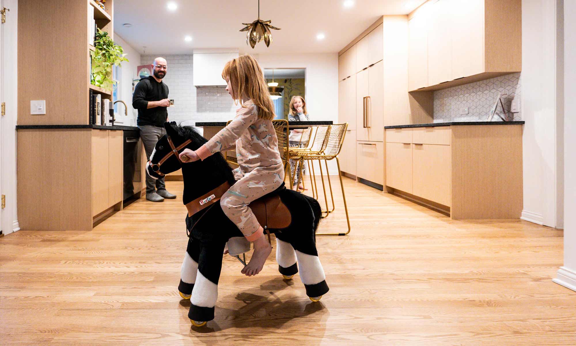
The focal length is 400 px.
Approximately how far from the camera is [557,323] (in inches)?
60.0

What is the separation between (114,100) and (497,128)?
5660 millimetres

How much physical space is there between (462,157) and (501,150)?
0.35 m

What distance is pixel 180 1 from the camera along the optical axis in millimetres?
4949

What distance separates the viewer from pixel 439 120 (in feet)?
17.4

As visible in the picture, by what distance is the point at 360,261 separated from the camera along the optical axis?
237cm

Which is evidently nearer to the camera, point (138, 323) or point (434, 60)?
point (138, 323)

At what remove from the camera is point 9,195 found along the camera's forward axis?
2.99m

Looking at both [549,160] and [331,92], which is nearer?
[549,160]

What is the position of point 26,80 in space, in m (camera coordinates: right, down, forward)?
(-2.03, -0.72, 3.10)

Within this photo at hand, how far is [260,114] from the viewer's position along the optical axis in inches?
64.8

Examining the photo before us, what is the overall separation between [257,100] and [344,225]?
1.96 metres

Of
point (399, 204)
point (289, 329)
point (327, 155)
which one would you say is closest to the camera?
point (289, 329)

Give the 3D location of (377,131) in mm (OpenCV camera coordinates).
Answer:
(1316, -613, 5863)

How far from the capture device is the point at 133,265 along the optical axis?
2.29 metres

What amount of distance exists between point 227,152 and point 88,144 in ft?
3.50

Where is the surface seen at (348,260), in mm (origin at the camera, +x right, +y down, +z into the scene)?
(360, 525, 2391)

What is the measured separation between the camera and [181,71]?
26.1 feet

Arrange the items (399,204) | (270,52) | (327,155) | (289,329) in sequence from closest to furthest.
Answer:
(289,329)
(327,155)
(399,204)
(270,52)

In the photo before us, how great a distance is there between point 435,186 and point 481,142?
0.63 m

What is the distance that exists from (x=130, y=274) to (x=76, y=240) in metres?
0.98

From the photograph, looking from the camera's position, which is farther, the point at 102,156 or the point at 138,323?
the point at 102,156

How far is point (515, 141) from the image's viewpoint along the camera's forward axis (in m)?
3.56
